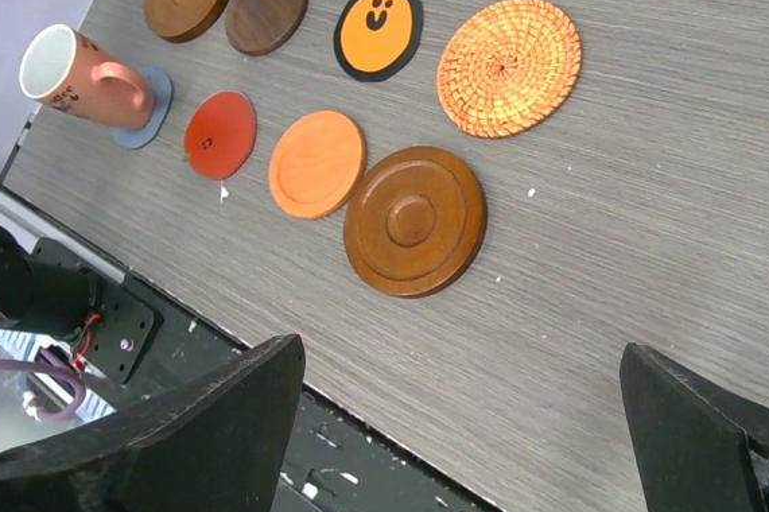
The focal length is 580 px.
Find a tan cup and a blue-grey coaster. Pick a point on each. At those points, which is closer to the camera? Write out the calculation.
Tan cup: pixel (73, 77), depth ≈ 47.7 cm
Blue-grey coaster: pixel (134, 139), depth ≈ 55.9 cm
Compare the depths: 47.7 < 55.9
Closer to the camera: tan cup
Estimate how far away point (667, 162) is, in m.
0.358
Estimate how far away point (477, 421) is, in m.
0.372
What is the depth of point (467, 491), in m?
0.370
